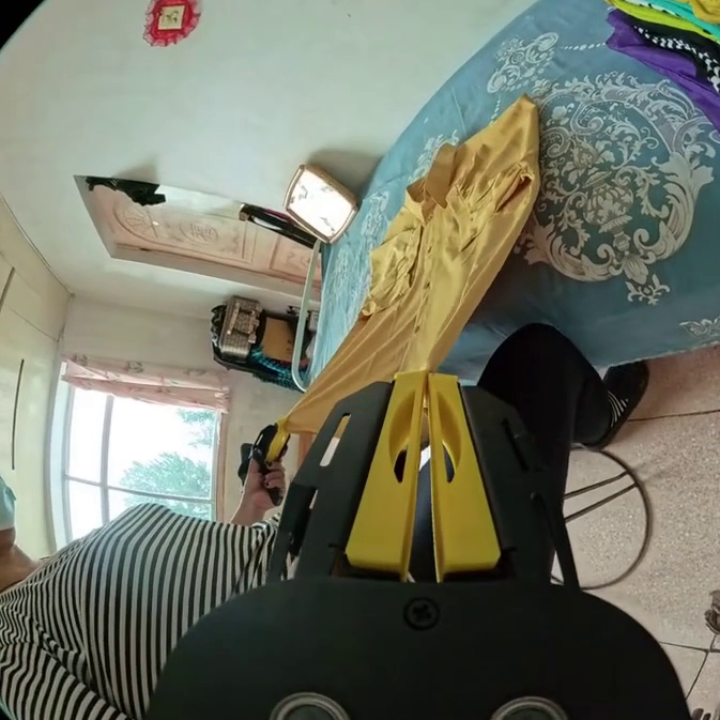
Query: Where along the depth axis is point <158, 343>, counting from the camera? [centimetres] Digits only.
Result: 336.3
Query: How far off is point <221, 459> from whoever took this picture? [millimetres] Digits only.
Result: 3535
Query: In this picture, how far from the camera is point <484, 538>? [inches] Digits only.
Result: 2.2
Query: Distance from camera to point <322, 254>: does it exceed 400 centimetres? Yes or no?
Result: no
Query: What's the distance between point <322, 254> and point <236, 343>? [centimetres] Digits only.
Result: 150.1
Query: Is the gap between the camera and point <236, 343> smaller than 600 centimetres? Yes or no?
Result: yes
